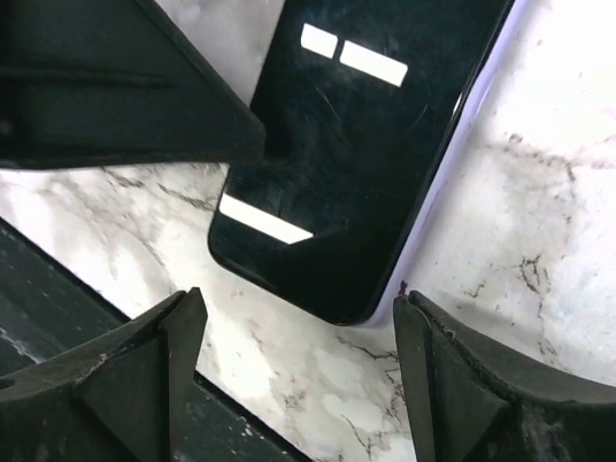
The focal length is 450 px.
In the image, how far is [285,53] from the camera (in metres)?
0.161

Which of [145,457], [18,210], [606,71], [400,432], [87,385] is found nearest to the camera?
[87,385]

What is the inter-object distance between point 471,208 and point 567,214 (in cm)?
3.0

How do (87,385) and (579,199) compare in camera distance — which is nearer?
(87,385)

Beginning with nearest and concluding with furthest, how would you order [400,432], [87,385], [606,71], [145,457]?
[87,385]
[145,457]
[606,71]
[400,432]

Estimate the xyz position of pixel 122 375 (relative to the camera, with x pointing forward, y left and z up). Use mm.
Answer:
(88, 36, -28)

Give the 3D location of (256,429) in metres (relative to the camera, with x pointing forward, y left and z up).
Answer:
(0.216, 0.025, -0.097)

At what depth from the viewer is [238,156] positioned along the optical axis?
147 mm

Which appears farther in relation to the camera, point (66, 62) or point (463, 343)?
point (66, 62)

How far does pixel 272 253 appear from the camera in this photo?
0.573ft

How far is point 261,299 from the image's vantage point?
20.3cm

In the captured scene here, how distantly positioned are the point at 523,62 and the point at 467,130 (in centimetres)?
2.7

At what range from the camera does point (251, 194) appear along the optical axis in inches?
6.85

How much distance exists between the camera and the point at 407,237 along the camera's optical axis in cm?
15.9

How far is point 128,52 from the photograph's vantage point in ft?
0.403

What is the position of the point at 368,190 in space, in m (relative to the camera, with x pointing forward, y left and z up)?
(0.158, -0.021, 0.014)

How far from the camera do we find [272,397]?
0.681 feet

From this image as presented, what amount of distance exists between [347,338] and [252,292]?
0.049 meters

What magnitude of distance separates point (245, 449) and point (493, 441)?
0.597ft

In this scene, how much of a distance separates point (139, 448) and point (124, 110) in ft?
0.290

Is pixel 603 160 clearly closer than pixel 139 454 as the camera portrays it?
No

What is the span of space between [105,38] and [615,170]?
0.154m

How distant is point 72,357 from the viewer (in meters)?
0.091
